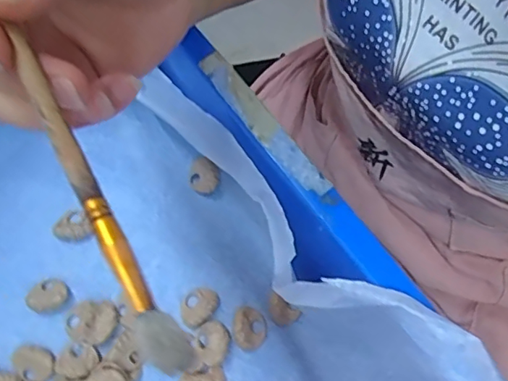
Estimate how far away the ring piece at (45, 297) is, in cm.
29.4
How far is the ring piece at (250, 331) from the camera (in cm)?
28.7
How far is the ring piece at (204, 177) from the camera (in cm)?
32.0
